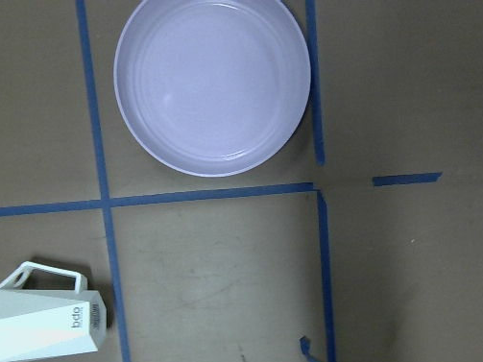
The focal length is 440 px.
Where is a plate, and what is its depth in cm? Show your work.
Pixel: (212, 74)
Opposite edges: (115, 88), (308, 88)
Apparent span = 308 - 115 = 193 px
True span ~ 19.8 cm
Distance from the camera = focal length * true span / apparent span = 440 * 19.8 / 193 = 45.1 cm
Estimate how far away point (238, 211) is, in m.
0.49
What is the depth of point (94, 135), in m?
0.48
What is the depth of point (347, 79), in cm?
46.5
